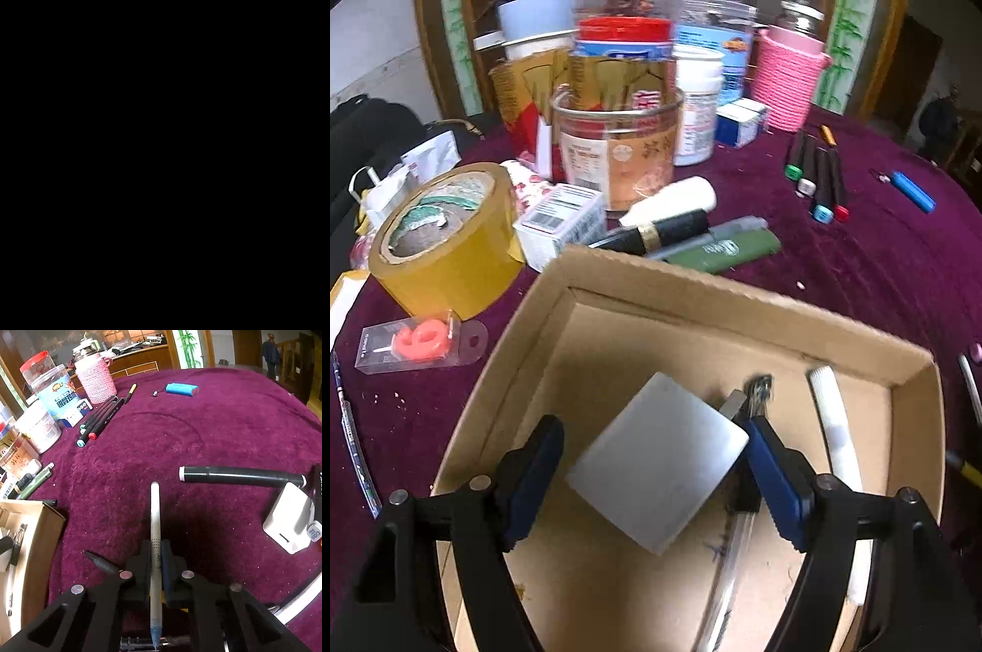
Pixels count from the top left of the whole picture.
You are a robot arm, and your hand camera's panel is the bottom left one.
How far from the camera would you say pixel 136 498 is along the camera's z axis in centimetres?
15.9

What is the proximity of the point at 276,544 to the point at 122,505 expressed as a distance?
0.510ft

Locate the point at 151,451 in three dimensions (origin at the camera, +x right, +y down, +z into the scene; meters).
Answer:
(-0.012, -0.050, 0.196)

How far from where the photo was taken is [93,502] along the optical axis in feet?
0.55

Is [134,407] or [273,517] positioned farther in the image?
[134,407]

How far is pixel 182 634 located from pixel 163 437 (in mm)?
222

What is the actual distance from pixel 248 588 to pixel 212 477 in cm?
10.4

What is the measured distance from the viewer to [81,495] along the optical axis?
0.18 m

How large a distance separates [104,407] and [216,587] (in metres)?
0.36

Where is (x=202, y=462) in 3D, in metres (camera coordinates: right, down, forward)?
(0.046, -0.033, 0.171)

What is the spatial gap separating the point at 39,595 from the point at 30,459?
0.877ft

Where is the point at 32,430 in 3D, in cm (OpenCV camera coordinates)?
(-26.5, -13.6, 22.8)

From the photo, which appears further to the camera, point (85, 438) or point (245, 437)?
point (85, 438)

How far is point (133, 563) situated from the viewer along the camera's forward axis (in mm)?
84

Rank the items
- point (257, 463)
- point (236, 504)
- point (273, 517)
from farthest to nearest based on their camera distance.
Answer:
1. point (257, 463)
2. point (236, 504)
3. point (273, 517)

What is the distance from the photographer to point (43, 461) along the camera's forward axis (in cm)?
25.7

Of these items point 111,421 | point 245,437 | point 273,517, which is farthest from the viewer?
point 111,421

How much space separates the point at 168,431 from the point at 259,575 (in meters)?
0.21

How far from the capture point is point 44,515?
0.400ft

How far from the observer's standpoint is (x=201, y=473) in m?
0.15

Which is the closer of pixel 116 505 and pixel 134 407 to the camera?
pixel 116 505

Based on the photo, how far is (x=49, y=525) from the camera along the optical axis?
12.7cm

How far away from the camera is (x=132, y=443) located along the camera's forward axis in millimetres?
215
